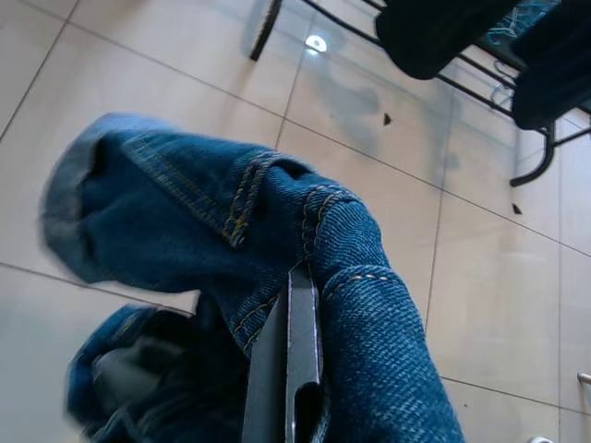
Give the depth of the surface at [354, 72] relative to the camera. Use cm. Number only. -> 108.1
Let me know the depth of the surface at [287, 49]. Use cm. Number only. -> 100.1
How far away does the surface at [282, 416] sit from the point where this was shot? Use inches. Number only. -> 2.6
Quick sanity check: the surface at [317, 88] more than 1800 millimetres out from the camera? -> no
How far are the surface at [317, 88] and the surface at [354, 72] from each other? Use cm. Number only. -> 14.6
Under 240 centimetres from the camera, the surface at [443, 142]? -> yes
